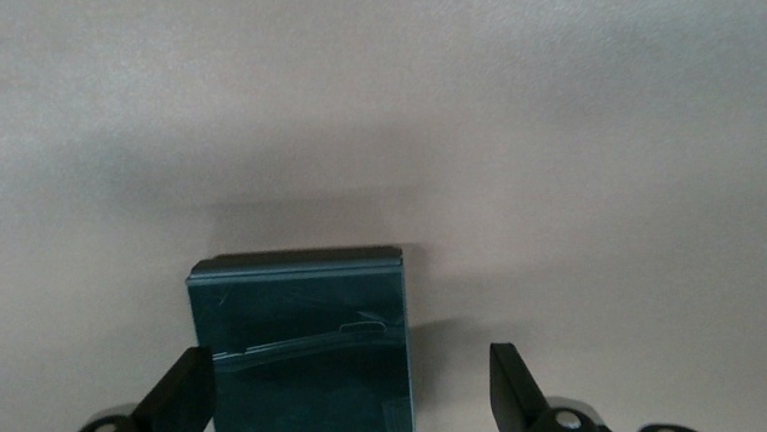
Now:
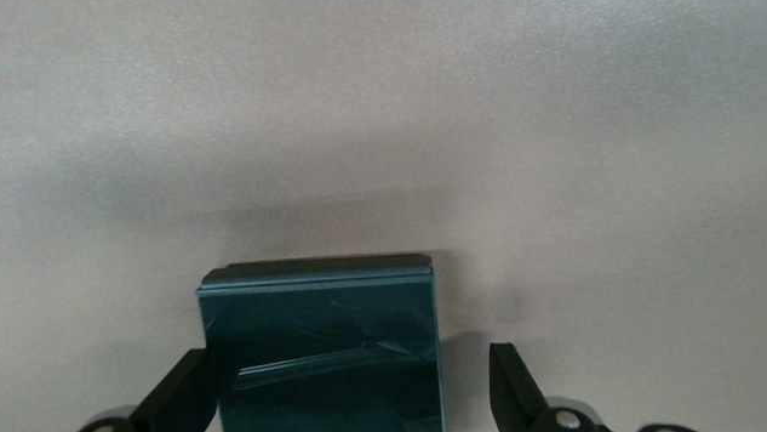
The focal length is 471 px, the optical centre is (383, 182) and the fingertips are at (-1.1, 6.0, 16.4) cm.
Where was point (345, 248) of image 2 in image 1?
[324, 240]
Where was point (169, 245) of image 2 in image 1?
[160, 237]
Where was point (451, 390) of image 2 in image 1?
[419, 370]
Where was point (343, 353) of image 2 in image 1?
[322, 336]
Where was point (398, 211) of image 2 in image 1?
[372, 207]
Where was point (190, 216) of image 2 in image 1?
[180, 210]
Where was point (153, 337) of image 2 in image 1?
[144, 322]
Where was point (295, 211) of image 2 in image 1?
[277, 207]
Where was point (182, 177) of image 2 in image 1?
[172, 174]
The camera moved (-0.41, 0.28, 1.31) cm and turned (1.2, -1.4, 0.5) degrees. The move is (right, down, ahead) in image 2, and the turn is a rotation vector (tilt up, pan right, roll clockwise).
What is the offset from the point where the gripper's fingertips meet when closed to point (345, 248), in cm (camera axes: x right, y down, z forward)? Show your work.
Match in image 1: (324, 240)
Lens distortion: small
With the camera's turn undone = (324, 240) rotated by (-1.2, 1.4, -0.5) degrees = (336, 250)
Shift in x = 336 - 345 = -9 px, too small to triangulate
Depth by eye ≈ 14.8 cm
Right of the camera = (x - centre x) × depth / focal length = (345 - 383) × 14.8 / 471 = -1.2 cm
Down from the camera = (y - centre y) × depth / focal length = (248 - 182) × 14.8 / 471 = 2.1 cm
Offset = (right, down, depth) - fingertips = (-1.2, 2.1, 14.8) - (-1.1, 6.0, 16.4) = (-0.1, -3.9, -1.6) cm
Between the fingers? no
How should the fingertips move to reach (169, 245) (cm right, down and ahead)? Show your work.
Match in image 1: (160, 237)
Lens distortion: small
With the camera's turn undone = (160, 237) rotated by (-1.2, 1.4, -0.5) degrees = (174, 248)
Shift in x = 174 - 169 = 5 px, too small to triangulate
Depth by eye ≈ 15.1 cm
Right of the camera = (x - centre x) × depth / focal length = (169 - 383) × 15.1 / 471 = -6.9 cm
Down from the camera = (y - centre y) × depth / focal length = (245 - 182) × 15.1 / 471 = 2.0 cm
Offset = (right, down, depth) - fingertips = (-6.9, 2.0, 15.1) - (-1.1, 6.0, 16.4) = (-5.8, -4.0, -1.3) cm
Between the fingers? no
